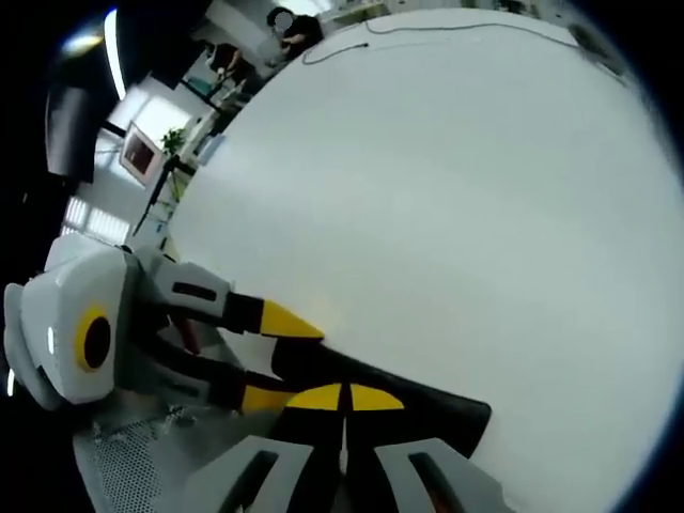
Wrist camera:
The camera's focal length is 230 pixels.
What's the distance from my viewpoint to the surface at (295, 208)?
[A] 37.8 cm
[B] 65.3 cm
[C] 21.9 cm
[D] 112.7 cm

[C] 21.9 cm

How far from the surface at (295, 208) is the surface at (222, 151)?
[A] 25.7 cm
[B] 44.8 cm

[B] 44.8 cm

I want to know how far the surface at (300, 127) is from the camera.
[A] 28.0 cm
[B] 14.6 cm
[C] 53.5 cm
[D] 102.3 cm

[A] 28.0 cm

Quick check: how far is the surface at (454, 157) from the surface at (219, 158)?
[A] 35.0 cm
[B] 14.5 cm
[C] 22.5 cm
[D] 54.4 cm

[D] 54.4 cm

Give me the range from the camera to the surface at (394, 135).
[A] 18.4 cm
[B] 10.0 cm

[A] 18.4 cm

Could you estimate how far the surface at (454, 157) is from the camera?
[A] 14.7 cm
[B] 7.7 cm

[A] 14.7 cm

